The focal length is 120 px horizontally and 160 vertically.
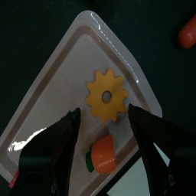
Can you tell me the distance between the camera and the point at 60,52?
0.457ft

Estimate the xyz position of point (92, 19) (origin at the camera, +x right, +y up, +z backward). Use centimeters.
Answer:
(-0.7, 6.5, -13.3)

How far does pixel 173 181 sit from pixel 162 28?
132mm

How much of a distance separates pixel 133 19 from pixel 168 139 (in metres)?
0.114

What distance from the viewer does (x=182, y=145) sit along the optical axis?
0.072 m

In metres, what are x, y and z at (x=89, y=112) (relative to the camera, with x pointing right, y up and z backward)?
(-0.012, -0.015, -0.167)

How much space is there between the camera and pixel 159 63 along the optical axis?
15.7cm

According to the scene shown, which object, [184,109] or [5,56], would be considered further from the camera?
[184,109]

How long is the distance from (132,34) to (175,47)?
0.059m

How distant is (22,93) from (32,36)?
0.058 m

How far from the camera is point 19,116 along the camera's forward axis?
0.157 metres

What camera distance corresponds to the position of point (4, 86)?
15.5 centimetres

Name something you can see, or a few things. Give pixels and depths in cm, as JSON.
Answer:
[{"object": "pink tray", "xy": [53, 92], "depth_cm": 15.9}, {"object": "yellow gear", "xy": [106, 95], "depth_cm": 16.0}]

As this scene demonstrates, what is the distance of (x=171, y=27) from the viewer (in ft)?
0.485

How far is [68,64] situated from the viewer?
0.152m

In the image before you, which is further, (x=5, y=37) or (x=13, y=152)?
(x=13, y=152)

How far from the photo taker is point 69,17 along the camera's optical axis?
5.56 inches

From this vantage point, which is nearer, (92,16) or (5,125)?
(92,16)
